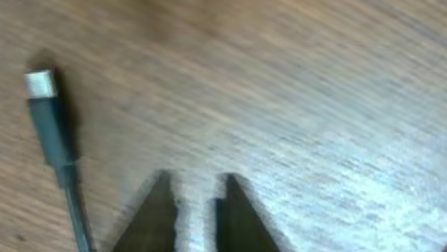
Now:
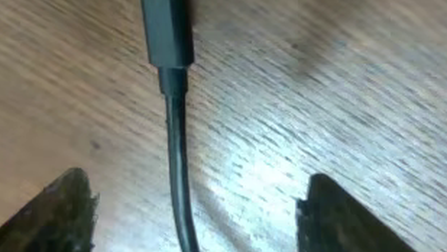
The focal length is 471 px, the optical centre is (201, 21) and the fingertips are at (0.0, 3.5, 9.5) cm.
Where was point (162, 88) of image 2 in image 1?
[59, 180]
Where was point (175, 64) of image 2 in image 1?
[65, 160]
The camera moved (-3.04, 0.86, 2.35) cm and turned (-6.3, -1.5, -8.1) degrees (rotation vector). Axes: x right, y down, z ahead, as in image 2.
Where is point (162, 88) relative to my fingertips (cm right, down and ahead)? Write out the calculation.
Match in image 1: (59, 180)
Lens distortion: small
Without the rotation = (59, 180) rotated by (6.3, 1.5, 8.1) degrees = (59, 104)
Parallax in x = 59 − 162 = -103 px
Pixels from centre = 59 − 201 = -142 px
Depth = (focal length × move right − pixels from centre × move ahead) ÷ parallax = (471 × (-3.04) − (-142) × 2.35) ÷ (-103) = (-1431.84 − (-333.7)) ÷ (-103) = -1098.14 ÷ (-103) = 10.7 cm
Right of the camera = (x − centre x) × depth ÷ focal length = (162 − 201) × 10.7 ÷ 471 = -0.9 cm
Down from the camera = (y − centre y) × depth ÷ focal length = (88 − 21) × 10.7 ÷ 471 = 1.5 cm
Offset = (right, down, depth) − fingertips = (-0.9, 1.5, 10.7) − (0.0, 3.5, 9.5) = (-0.9, -2.0, 1.2) cm
Would closing now pinch that exact spot? no
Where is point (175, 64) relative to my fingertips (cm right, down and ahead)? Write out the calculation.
Match in image 1: (65, 160)
Lens distortion: small
Without the rotation = (65, 160) rotated by (6.3, 1.5, 8.1) degrees = (67, 86)
Parallax in x = 67 − 175 = -108 px
Pixels from centre = 67 − 201 = -134 px
Depth = (focal length × move right − pixels from centre × move ahead) ÷ parallax = (471 × (-3.04) − (-134) × 2.35) ÷ (-108) = (-1431.84 − (-314.9)) ÷ (-108) = -1116.94 ÷ (-108) = 10.3 cm
Right of the camera = (x − centre x) × depth ÷ focal length = (175 − 201) × 10.3 ÷ 471 = -0.6 cm
Down from the camera = (y − centre y) × depth ÷ focal length = (64 − 21) × 10.3 ÷ 471 = 0.9 cm
Offset = (right, down, depth) − fingertips = (-0.6, 0.9, 10.3) − (0.0, 3.5, 9.5) = (-0.6, -2.6, 0.8) cm
Would closing now pinch that exact spot? no
